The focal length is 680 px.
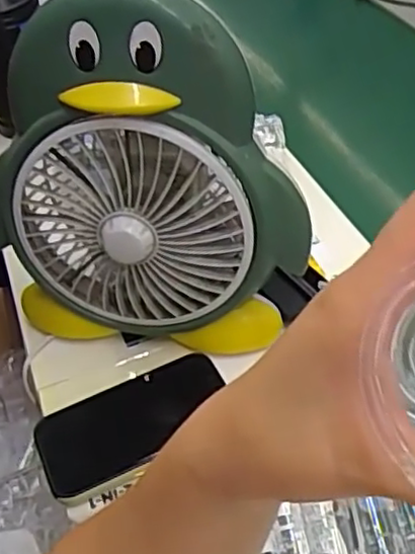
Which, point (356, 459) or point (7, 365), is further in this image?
point (7, 365)

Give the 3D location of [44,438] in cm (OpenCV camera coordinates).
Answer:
(-12.4, 12.1, 51.7)

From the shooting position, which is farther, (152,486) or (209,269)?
(209,269)

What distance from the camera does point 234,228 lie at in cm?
49.1

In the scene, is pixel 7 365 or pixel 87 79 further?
pixel 7 365

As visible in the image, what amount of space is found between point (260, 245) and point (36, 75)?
0.199 metres

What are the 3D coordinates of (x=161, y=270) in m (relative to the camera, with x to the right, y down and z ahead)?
(-0.036, -0.005, 0.523)

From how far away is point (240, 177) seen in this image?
1.558ft

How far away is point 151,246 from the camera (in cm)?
49.5

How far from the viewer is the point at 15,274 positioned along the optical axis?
0.591 m

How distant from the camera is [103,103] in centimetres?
43.5

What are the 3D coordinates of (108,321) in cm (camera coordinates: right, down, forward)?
(-8.3, 3.6, 56.5)

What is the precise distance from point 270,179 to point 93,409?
8.83 inches

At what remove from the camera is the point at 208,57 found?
1.372ft

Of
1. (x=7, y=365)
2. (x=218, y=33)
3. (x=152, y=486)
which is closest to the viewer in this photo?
(x=152, y=486)

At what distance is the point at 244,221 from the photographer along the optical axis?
0.488 m

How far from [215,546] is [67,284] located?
0.324m

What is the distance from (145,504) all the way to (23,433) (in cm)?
51.4

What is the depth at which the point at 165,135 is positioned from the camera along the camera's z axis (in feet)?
1.466

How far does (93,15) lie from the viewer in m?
0.415

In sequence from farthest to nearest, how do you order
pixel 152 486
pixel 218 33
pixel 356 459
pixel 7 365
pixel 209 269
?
1. pixel 7 365
2. pixel 209 269
3. pixel 218 33
4. pixel 152 486
5. pixel 356 459

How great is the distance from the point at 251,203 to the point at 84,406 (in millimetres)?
206

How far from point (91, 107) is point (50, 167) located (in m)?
0.057
